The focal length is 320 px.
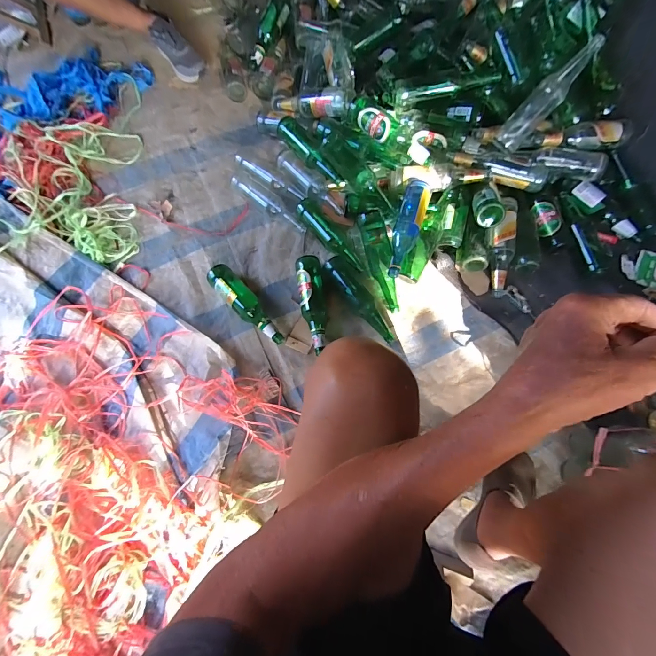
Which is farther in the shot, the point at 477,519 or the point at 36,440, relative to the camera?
the point at 36,440

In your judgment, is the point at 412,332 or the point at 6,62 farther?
the point at 6,62

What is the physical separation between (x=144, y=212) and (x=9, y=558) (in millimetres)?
943

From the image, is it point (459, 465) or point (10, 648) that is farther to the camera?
point (10, 648)

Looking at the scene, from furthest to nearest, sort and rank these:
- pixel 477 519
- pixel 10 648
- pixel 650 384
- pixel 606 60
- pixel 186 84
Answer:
pixel 186 84 → pixel 606 60 → pixel 10 648 → pixel 477 519 → pixel 650 384

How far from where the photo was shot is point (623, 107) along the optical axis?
0.92m

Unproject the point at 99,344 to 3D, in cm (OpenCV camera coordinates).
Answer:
(-61.2, 4.3, 85.2)

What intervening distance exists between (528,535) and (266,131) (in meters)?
1.24

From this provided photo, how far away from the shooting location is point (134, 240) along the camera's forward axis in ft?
3.15

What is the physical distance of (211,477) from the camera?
70.2cm

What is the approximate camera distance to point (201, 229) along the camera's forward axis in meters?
0.98

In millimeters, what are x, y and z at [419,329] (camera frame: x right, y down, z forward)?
(247, 4, 860)

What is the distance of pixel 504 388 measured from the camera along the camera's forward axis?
0.22m

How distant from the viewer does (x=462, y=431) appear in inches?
8.60

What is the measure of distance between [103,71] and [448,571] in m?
1.94

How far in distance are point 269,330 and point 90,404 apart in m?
0.49

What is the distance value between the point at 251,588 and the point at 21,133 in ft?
4.91

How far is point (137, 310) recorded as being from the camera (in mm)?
891

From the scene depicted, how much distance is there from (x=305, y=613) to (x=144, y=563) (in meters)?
0.68

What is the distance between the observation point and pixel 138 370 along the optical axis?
2.689 feet

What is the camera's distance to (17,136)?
1043 mm

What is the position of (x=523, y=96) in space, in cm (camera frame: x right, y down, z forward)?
(54.5, -64.5, 88.6)

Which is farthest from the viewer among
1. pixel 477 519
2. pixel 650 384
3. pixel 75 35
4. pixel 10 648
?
pixel 75 35
